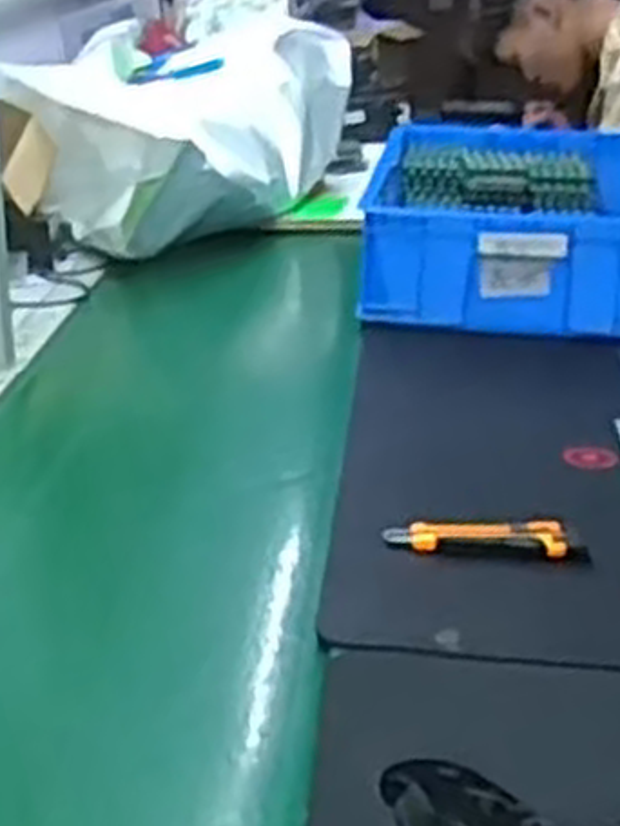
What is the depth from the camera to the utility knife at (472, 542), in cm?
110.7
